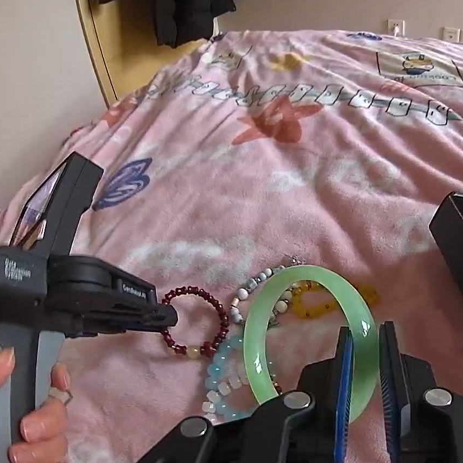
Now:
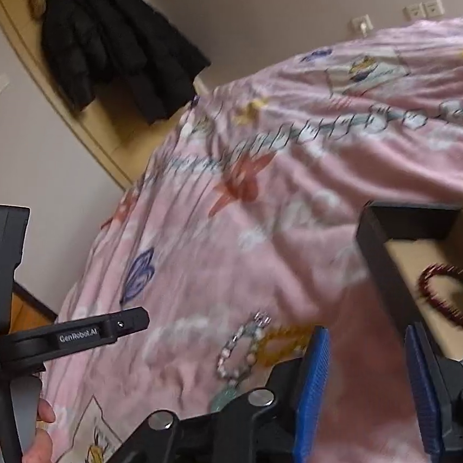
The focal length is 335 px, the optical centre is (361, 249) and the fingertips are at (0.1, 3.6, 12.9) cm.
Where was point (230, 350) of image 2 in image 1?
[250, 292]
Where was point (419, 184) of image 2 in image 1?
out of view
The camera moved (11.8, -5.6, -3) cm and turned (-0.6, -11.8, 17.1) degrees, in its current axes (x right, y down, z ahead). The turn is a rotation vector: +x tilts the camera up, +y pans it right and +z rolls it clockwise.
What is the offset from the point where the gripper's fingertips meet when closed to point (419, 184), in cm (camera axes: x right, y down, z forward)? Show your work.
In image 1: out of view, so can't triangulate
Depth by eye ≈ 34.5 cm
Right of the camera ≈ 6.1 cm
Down from the camera ≈ -6.9 cm
From the fingertips = (right, down, depth) - fingertips = (6.1, -6.9, 34.5) - (0.1, 3.6, 12.9) = (6.0, -10.5, 21.6) cm
Between the fingers? no
